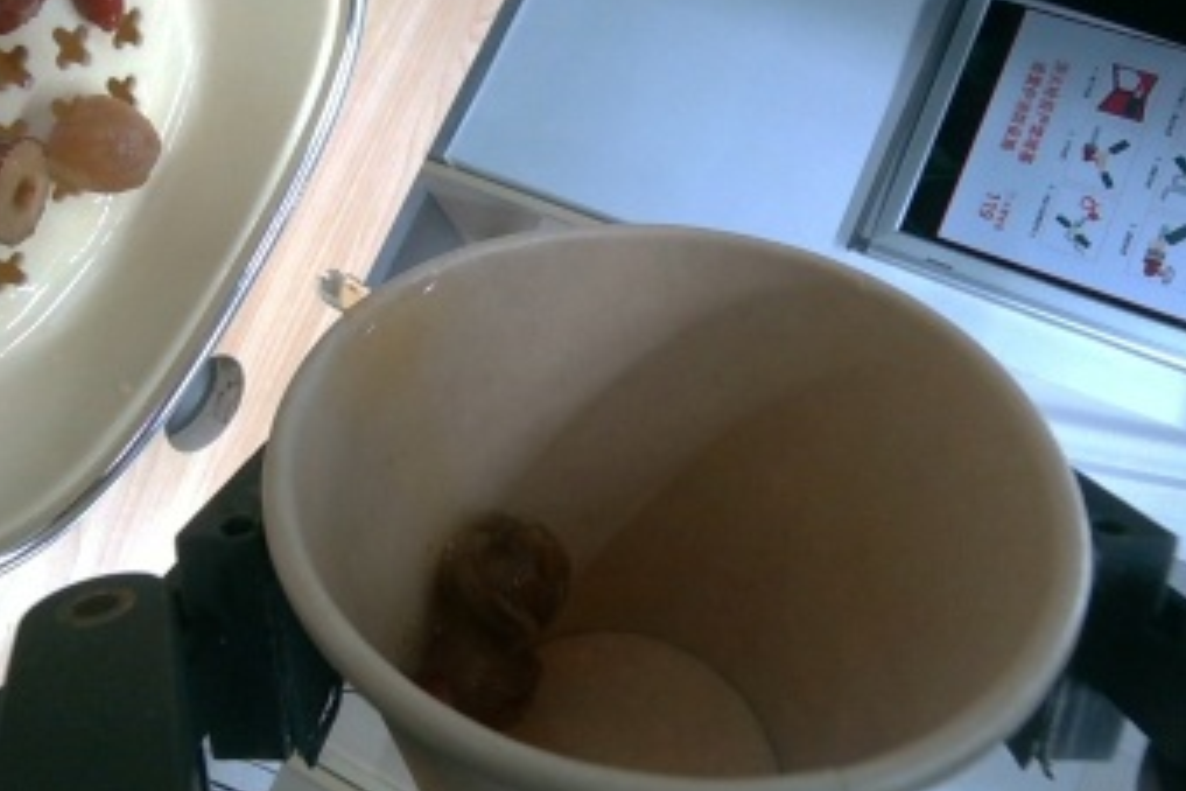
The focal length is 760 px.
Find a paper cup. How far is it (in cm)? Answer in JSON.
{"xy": [669, 516], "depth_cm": 13.6}
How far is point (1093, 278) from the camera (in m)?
1.31
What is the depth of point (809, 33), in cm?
146.6
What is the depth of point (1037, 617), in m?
0.06
